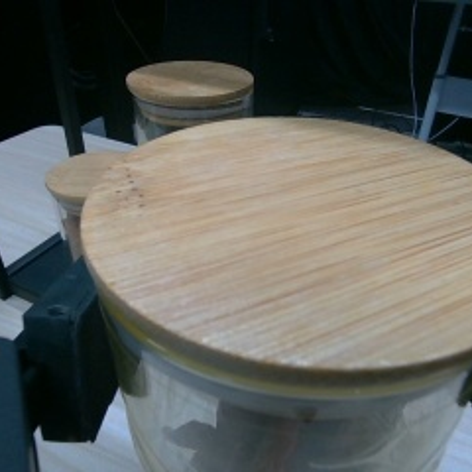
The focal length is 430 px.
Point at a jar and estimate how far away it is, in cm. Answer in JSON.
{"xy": [187, 93], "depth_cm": 20.3}
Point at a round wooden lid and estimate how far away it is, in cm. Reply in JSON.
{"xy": [315, 258], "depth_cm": 6.0}
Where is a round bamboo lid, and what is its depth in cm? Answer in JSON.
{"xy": [71, 176], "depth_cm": 26.9}
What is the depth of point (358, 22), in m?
1.918
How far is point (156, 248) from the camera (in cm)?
6.1
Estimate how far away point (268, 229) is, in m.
0.065
